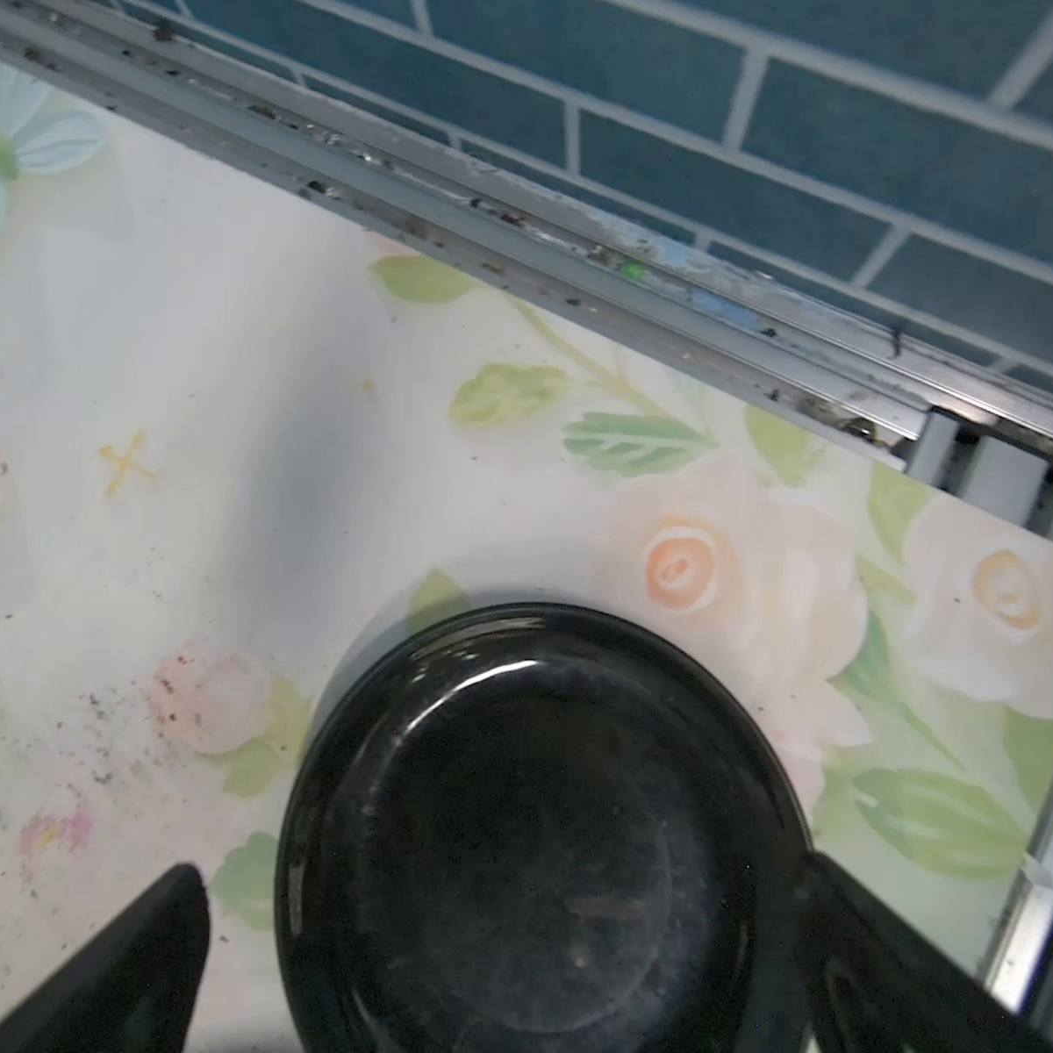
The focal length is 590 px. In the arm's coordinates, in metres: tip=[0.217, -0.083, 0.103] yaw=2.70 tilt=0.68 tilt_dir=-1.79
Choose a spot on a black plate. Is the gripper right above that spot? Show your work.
Black plate: pixel (535, 821)
Where the gripper would land: (535, 786)
Error right in the image ≈ 0.000 m
Error up in the image ≈ -0.009 m
Image right, in the arm's axes = (cos(yaw), sin(yaw)) = (cos(2.70), sin(2.70)) = (-0.904, 0.427)
Image up, in the arm's axes = (-sin(yaw), cos(yaw)) = (-0.427, -0.904)
Move = error right × image right + error up × image up = 0.000 × (-0.904, 0.427) + (-0.009) × (-0.427, -0.904) = (0.004, 0.008) m
Target = tip + move = (0.217, -0.083) + (0.004, 0.008) = (0.221, -0.075) m
Distance to move = √(0.004² + 0.008²) = 0.009 m
Lined up (within 0.02 m)? 0.009 < 0.02, so yes
